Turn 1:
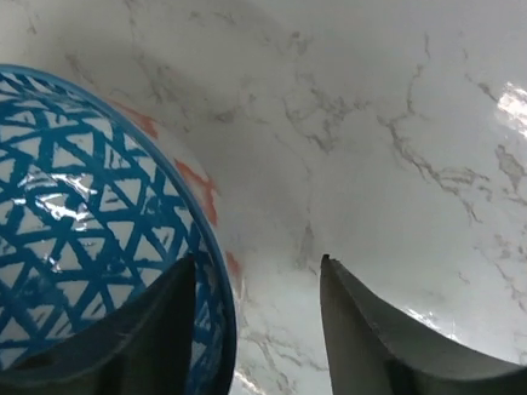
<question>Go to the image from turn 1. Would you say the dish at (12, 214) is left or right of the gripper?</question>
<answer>left</answer>
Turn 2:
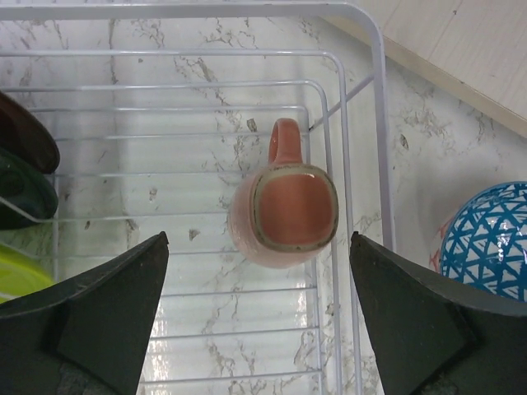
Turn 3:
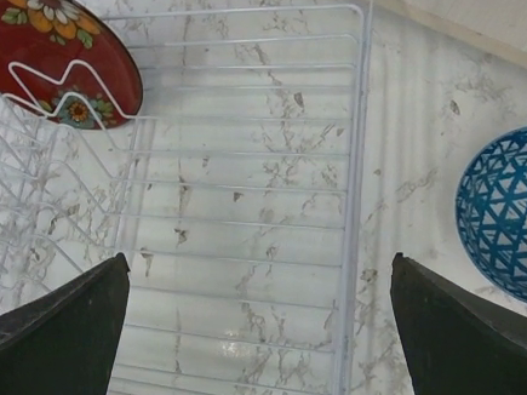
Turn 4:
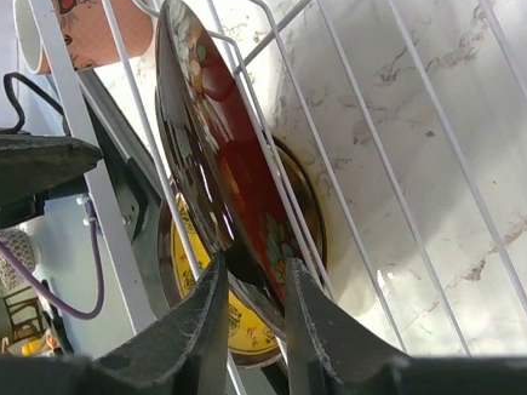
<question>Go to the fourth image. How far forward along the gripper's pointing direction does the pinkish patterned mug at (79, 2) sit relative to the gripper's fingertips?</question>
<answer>23.8 centimetres</answer>
